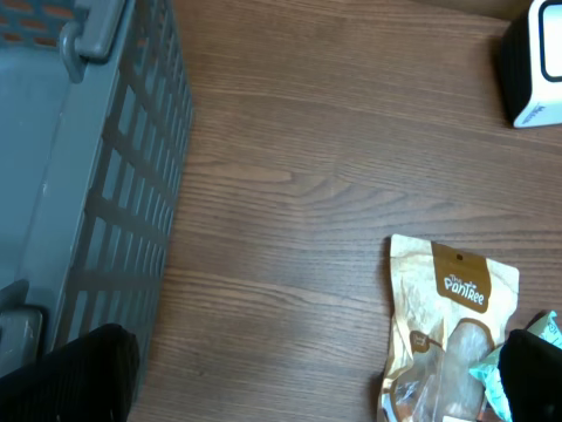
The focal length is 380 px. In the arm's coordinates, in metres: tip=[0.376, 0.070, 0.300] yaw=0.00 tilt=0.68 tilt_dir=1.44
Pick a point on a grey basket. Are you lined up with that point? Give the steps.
Grey basket: pixel (64, 123)
Where the gripper would land, going straight down: (282, 309)
Error right in the picture ≈ -0.086 m
Error up in the picture ≈ 0.072 m
Picture right, in the arm's axes = (cos(yaw), sin(yaw)) = (cos(0.00), sin(0.00)) = (1.000, 0.000)
Picture up, in the arm's axes = (-sin(yaw), cos(yaw)) = (0.000, 1.000)
Move = error right * picture right + error up * picture up = -0.086 * (1.000, 0.000) + 0.072 * (0.000, 1.000) = (-0.086, 0.072) m
Target = tip + move = (0.376, 0.070) + (-0.086, 0.072) = (0.290, 0.142) m
Length of the move = sqrt((-0.086)^2 + 0.072^2) = 0.112 m
Lined up (within 0.02 m)? 0.112 >= 0.02, so no
